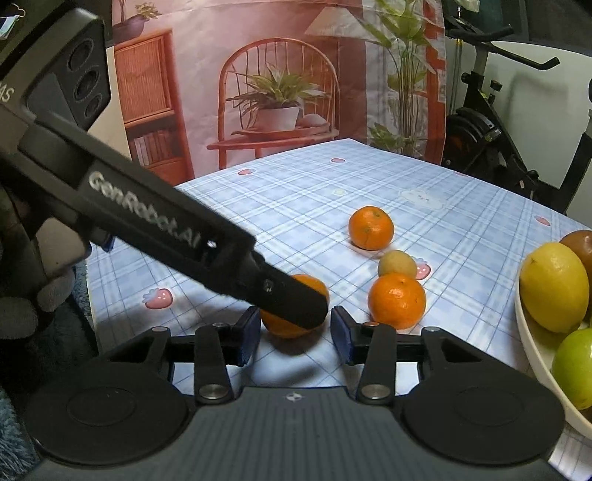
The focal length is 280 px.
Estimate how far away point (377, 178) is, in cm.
37.9
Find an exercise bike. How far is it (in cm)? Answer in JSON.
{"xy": [480, 147], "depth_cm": 88.3}
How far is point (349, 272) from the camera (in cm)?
20.9
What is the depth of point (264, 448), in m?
0.039
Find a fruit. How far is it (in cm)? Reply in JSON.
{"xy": [370, 226], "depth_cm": 21.4}
